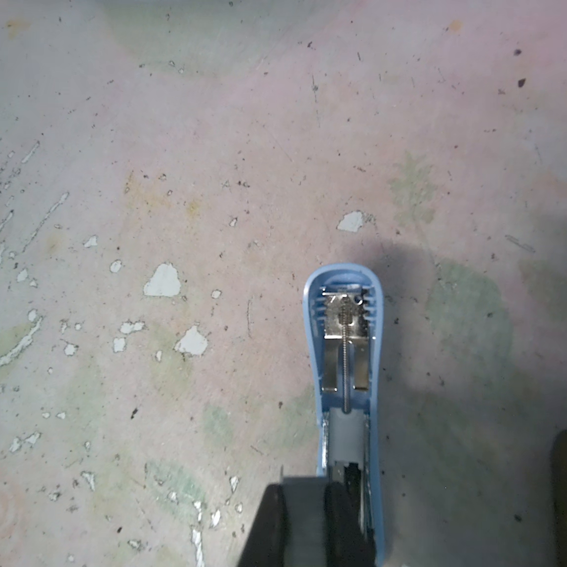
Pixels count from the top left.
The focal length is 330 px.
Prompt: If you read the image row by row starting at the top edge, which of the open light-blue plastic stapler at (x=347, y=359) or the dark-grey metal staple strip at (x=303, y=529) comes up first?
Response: The open light-blue plastic stapler

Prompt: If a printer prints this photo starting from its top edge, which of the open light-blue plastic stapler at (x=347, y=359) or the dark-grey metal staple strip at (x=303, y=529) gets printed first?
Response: The open light-blue plastic stapler

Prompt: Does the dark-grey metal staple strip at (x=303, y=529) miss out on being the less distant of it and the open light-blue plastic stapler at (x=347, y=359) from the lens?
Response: No

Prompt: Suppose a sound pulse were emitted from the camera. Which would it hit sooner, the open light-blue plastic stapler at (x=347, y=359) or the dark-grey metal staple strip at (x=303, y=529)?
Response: The dark-grey metal staple strip

